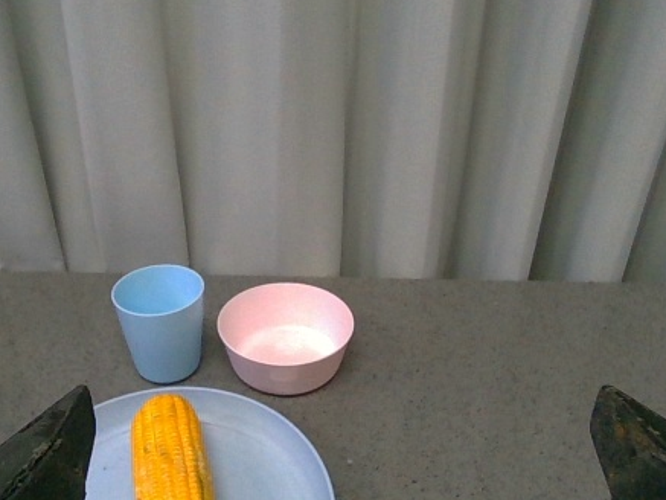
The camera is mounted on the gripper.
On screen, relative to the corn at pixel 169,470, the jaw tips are higher.
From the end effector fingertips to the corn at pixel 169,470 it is 318 millimetres.
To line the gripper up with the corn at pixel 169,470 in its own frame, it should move 80 millimetres left and 239 millimetres down.
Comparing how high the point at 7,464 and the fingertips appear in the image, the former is lower.
